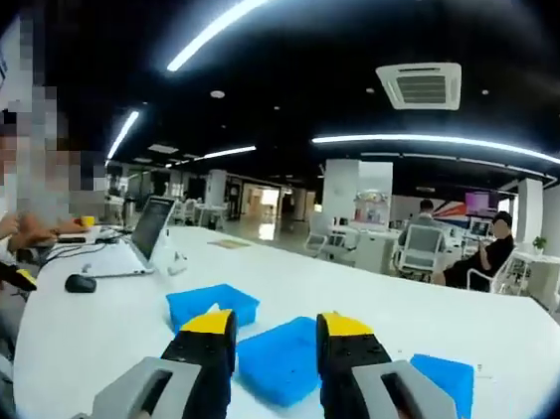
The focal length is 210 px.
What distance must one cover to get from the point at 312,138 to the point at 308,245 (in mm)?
2382

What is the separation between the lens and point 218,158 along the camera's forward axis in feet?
15.79

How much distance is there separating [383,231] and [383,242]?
66.1 centimetres

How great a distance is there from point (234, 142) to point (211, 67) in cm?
257.1

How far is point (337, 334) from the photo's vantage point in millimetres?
84

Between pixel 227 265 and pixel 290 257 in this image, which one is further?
pixel 290 257

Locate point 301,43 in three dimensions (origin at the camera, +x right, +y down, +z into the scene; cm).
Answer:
(23.3, -169.2, 163.4)

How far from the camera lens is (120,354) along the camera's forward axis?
19.5 centimetres

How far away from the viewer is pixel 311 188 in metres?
4.93

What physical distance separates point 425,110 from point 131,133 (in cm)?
601.3

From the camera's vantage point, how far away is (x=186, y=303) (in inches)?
14.63

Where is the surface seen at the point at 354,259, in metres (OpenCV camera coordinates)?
(1.139, 0.759, 3.006)

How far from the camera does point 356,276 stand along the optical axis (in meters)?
0.80

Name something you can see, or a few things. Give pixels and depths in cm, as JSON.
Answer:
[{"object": "bins", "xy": [280, 360], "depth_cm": 24.2}]

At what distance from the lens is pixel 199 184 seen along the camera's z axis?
4850 millimetres

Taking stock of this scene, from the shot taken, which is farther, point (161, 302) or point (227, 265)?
point (227, 265)

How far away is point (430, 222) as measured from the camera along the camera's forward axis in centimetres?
200.6

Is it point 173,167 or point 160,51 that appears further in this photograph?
point 173,167
